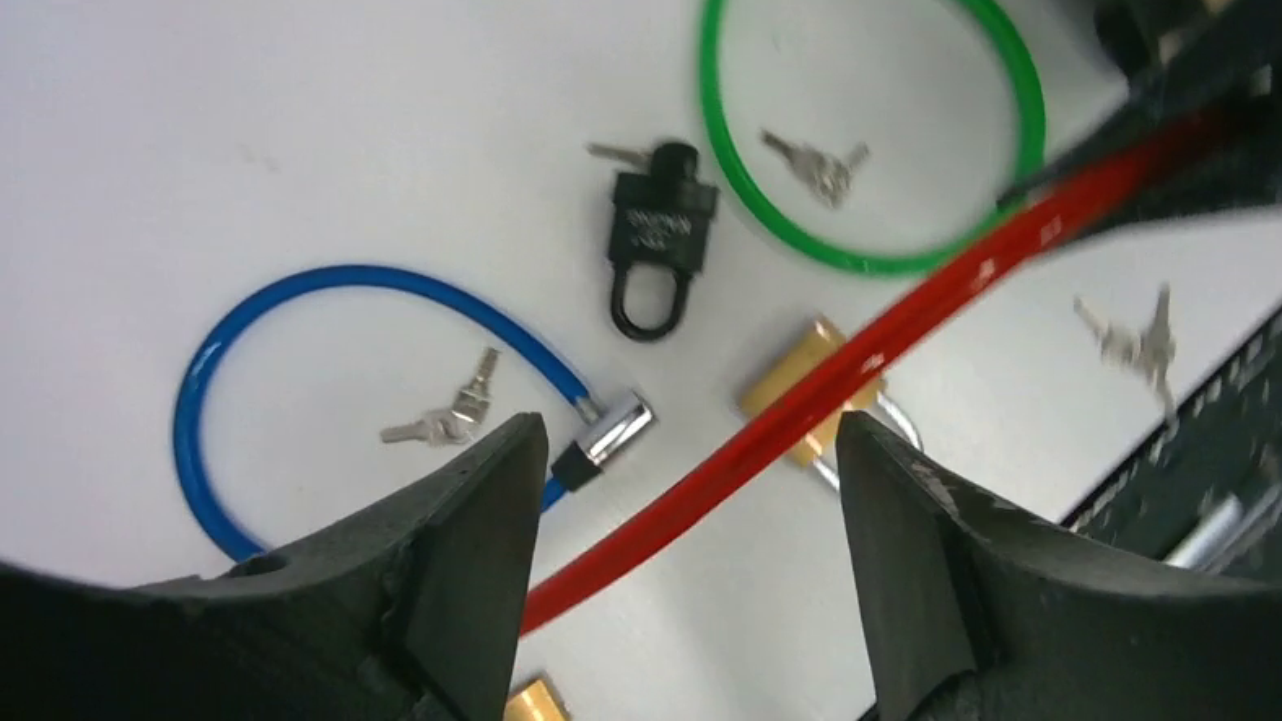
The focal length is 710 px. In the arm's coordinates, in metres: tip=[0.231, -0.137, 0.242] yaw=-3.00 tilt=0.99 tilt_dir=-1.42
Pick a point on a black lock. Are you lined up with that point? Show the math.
Black lock: pixel (662, 201)
Going straight down, the gripper lands at: (701, 414)
Error right in the image ≈ -0.019 m
Error up in the image ≈ 0.112 m
Image right, in the arm's axes = (cos(yaw), sin(yaw)) = (cos(-3.00), sin(-3.00)) = (-0.990, -0.141)
Image up, in the arm's axes = (-sin(yaw), cos(yaw)) = (0.141, -0.990)
Move = error right × image right + error up × image up = -0.019 × (-0.990, -0.141) + 0.112 × (0.141, -0.990) = (0.035, -0.108) m
Goal = tip + move = (0.231, -0.137) + (0.035, -0.108) = (0.266, -0.245) m
Length of the move = √(0.035² + (-0.108)²) = 0.114 m
Lined up (within 0.02 m)? 0.114 ≥ 0.02, so no
